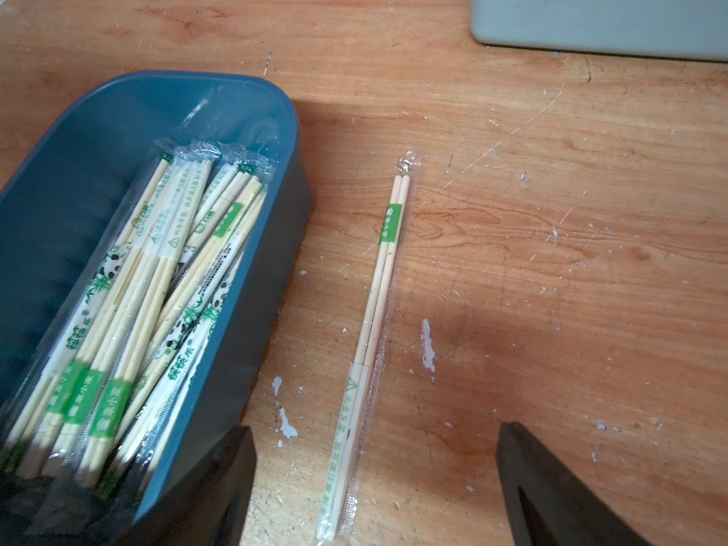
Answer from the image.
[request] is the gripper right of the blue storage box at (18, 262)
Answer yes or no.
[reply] Yes
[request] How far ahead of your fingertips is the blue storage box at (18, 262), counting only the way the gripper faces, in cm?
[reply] 10.0
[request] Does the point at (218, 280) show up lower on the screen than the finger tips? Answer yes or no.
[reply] No
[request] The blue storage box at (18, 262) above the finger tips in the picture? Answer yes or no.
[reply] Yes
